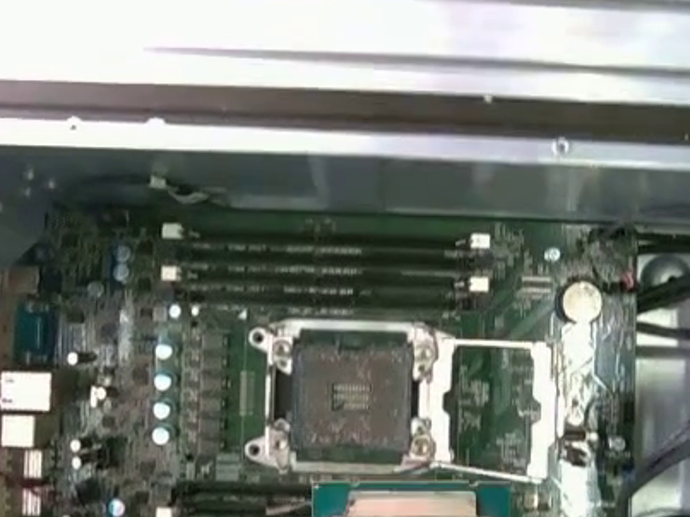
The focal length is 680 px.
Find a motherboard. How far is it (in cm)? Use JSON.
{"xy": [249, 356], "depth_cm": 33.7}
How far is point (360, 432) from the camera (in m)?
0.337
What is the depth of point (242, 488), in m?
0.334
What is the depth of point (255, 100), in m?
0.191
